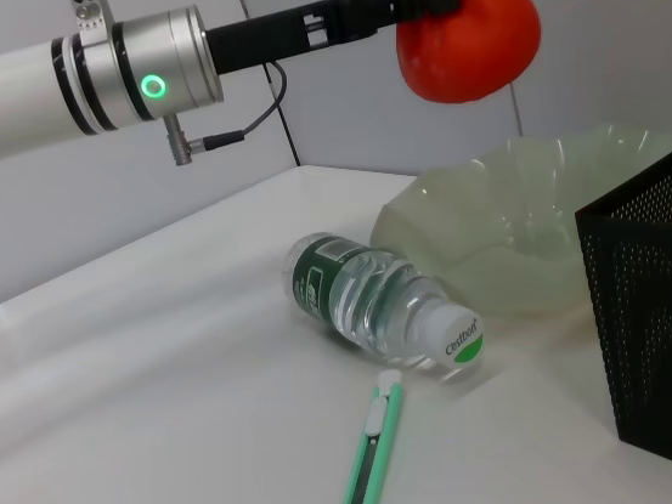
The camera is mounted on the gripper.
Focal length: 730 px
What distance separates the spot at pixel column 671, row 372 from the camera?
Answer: 28.6 cm
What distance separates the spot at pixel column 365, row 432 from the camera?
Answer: 38.3 cm
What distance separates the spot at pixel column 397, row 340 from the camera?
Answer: 41.8 cm
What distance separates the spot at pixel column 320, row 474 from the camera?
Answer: 36.9 cm
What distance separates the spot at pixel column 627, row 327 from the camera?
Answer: 29.2 cm
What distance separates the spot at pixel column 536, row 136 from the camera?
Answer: 61.9 cm
